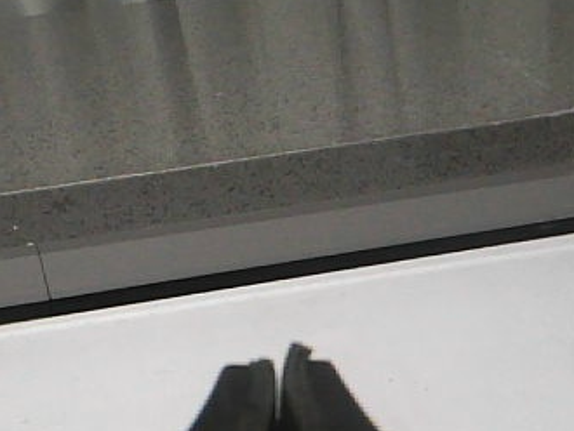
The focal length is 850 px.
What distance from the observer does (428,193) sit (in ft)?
1.97

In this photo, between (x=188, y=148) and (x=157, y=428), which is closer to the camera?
(x=157, y=428)

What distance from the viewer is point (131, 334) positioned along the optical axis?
22.00 inches

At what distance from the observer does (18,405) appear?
0.50 m

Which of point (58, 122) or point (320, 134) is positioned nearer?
point (320, 134)

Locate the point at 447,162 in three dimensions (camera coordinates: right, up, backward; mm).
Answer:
(109, 36, -580)

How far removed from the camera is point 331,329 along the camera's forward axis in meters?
0.54

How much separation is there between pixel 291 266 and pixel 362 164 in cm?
9.4

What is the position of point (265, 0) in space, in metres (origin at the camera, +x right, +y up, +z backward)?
(-0.027, 0.261, -1.040)

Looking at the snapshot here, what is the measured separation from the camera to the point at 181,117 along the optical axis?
0.66 metres

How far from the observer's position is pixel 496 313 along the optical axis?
1.767 ft

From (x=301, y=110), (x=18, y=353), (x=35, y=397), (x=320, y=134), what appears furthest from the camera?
(x=301, y=110)

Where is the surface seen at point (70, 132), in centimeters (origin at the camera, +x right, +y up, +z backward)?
(-16.5, 6.3, -64.8)

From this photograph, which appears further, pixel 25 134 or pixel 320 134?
pixel 25 134

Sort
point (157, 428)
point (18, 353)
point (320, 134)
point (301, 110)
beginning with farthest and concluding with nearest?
point (301, 110)
point (320, 134)
point (18, 353)
point (157, 428)

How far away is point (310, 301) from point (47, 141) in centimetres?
23.1

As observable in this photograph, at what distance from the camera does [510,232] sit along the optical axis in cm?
62.6

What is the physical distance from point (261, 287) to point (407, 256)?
111mm

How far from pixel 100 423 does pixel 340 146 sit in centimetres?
23.1

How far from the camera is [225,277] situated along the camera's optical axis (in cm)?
60.7

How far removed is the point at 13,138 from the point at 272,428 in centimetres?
58.5

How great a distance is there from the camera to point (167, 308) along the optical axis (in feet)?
1.92

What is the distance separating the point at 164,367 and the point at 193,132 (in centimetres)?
18.2
